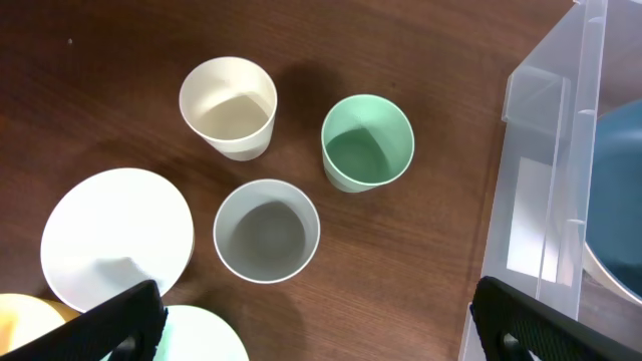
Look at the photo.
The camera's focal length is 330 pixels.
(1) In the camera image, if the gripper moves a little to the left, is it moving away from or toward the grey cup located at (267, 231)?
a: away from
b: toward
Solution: b
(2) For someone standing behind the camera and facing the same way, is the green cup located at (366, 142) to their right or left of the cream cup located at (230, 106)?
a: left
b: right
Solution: b
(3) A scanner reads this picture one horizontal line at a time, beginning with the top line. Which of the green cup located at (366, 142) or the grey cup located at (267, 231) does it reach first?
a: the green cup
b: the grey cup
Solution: a
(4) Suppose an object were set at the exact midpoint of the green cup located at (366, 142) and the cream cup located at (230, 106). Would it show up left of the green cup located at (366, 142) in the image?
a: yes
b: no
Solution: a
